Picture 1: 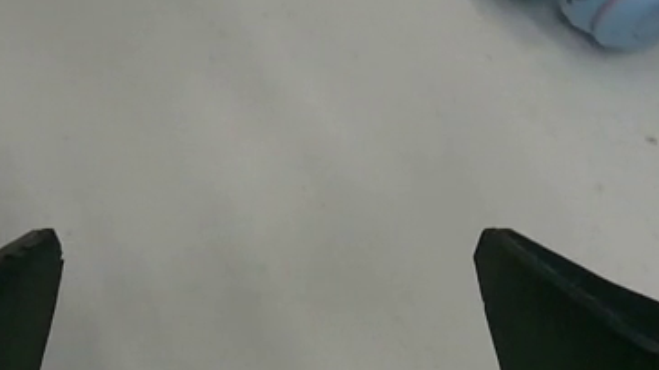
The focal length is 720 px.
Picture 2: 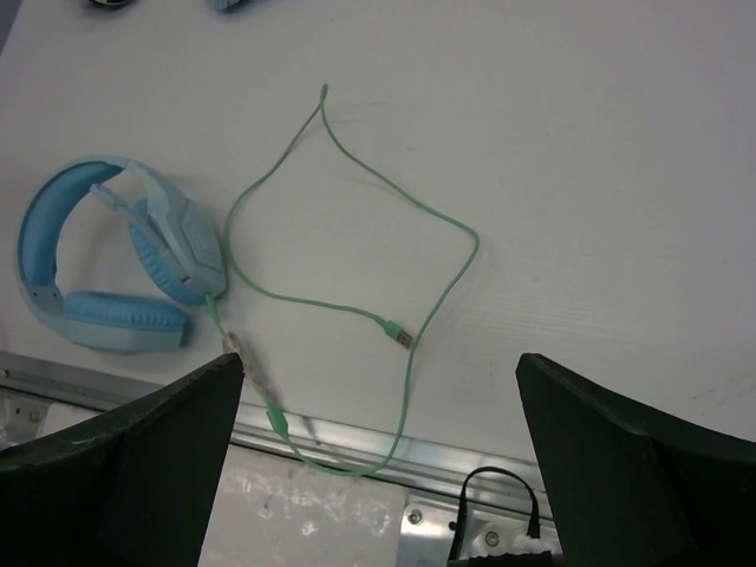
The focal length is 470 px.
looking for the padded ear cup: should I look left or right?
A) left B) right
A
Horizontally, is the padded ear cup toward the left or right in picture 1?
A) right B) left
A
